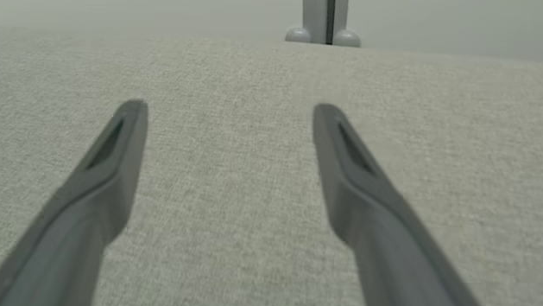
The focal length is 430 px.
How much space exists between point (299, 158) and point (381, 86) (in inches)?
3.72

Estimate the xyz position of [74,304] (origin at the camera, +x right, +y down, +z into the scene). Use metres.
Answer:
(-0.030, 0.023, 0.066)

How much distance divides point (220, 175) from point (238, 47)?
0.155 metres

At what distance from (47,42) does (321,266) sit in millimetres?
318

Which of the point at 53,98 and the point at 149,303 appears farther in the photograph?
the point at 53,98

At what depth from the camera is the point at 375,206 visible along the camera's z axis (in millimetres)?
81

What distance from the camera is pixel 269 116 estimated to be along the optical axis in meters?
0.244

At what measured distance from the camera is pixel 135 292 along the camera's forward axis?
0.528 ft

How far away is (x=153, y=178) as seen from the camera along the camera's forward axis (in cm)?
20.4

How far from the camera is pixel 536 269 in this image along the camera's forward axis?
0.170m

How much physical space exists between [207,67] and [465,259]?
0.657 feet

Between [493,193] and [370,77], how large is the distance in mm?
115

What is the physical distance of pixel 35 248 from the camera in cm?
6.6

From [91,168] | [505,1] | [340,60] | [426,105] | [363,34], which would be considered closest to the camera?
[91,168]

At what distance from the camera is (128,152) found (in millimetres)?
87

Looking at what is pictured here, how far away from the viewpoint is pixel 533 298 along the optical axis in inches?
6.35

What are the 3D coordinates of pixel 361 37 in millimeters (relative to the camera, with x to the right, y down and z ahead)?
(128, -165, 599)

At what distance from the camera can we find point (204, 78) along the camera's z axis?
283 mm

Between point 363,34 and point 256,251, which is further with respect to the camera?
point 363,34

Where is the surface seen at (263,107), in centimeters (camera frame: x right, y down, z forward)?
(-0.5, -2.7, 25.2)

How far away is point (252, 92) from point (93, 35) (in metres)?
0.194

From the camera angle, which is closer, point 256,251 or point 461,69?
point 256,251

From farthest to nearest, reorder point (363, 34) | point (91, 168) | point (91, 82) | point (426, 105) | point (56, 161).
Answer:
point (363, 34) > point (91, 82) > point (426, 105) > point (56, 161) > point (91, 168)
